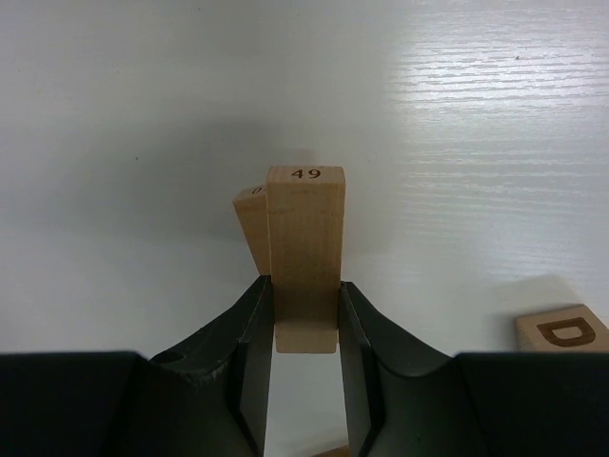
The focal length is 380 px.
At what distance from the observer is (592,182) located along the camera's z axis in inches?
5.50

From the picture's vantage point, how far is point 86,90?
0.480ft

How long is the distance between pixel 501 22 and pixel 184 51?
4.36 inches

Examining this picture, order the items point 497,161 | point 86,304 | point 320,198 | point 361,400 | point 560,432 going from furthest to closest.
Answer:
point 86,304, point 497,161, point 320,198, point 361,400, point 560,432

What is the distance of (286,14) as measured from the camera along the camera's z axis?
0.13 metres

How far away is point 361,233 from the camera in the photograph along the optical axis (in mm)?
159

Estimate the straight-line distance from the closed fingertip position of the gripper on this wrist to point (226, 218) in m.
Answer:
0.05

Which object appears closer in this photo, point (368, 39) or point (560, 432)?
point (560, 432)

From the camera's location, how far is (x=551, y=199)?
144 mm

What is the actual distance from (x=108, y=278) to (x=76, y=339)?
1.94 inches

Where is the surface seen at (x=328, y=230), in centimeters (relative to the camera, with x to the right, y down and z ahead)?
(0.6, -0.1, 12.1)

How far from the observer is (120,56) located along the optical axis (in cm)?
14.0

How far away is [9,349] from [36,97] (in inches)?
5.86

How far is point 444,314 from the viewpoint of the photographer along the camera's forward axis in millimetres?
170

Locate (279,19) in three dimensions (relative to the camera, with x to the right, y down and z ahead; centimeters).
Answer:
(-1.1, -7.4, 12.9)

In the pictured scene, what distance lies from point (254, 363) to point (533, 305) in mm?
136

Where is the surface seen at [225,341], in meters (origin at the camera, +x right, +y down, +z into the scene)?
(-0.019, 0.024, 0.083)

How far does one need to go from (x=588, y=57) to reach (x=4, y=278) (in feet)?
0.89

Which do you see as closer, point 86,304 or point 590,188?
point 590,188

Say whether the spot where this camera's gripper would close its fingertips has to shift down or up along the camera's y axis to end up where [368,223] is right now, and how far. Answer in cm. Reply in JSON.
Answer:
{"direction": "up", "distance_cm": 2.6}

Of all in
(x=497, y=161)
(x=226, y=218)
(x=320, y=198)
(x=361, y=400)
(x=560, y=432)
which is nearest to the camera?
(x=560, y=432)

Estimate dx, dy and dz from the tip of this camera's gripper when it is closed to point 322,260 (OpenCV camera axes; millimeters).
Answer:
(6, -12, -22)

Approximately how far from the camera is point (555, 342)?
0.489 ft

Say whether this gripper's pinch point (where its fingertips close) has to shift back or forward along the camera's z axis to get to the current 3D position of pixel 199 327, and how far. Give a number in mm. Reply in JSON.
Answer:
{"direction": "forward", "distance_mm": 40}

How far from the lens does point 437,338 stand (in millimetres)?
176

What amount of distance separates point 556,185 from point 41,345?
266mm

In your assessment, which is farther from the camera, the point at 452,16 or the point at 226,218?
the point at 226,218
